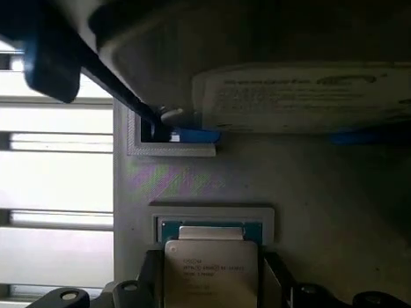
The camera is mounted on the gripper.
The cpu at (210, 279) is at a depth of 6.0 inches.
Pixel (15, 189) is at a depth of 6.8 inches.
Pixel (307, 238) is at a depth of 6.6 inches.
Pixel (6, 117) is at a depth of 6.7 inches.
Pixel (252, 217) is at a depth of 6.2 inches.
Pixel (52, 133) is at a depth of 6.7 inches.
